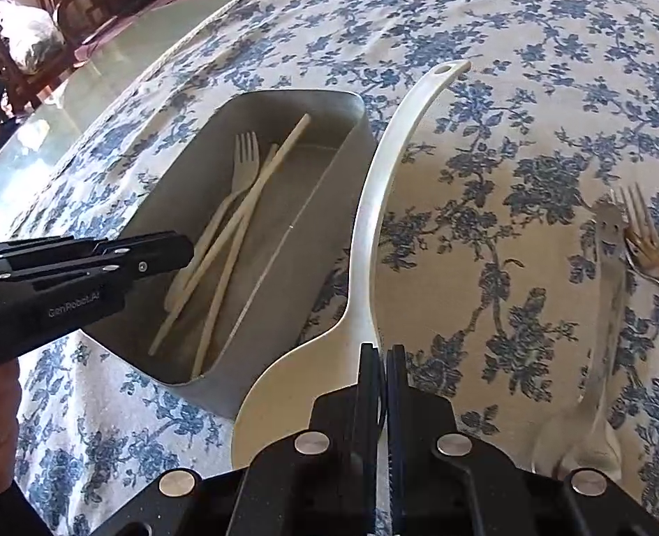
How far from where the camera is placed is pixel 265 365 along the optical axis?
0.21 meters

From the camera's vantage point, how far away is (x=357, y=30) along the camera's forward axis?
436mm

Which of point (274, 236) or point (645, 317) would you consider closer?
point (645, 317)

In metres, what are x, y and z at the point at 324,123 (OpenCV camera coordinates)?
(-0.005, -0.103, 0.295)

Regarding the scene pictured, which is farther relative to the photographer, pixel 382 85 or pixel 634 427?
pixel 382 85

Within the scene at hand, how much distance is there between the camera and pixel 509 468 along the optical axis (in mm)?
68

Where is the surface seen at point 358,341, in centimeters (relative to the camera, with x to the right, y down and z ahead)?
(0.9, 2.3, 13.6)

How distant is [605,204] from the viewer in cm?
22.4

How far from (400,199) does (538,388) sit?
14.7 centimetres

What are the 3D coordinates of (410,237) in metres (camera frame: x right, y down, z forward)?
(0.048, -0.018, 0.253)

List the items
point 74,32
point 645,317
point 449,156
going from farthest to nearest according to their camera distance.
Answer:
point 74,32
point 449,156
point 645,317

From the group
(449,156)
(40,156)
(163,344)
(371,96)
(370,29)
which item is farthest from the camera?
(40,156)

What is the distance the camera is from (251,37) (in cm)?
50.3

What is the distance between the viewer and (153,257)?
205mm

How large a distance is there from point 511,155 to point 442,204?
6.4cm

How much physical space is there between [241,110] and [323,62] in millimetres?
148

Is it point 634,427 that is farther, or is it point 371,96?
point 371,96

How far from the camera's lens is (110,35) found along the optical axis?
4.069ft

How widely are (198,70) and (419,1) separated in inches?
11.43

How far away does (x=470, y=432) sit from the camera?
182 millimetres

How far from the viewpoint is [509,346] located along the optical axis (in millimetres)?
198

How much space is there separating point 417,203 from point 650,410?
0.18m

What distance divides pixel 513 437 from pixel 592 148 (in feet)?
0.67
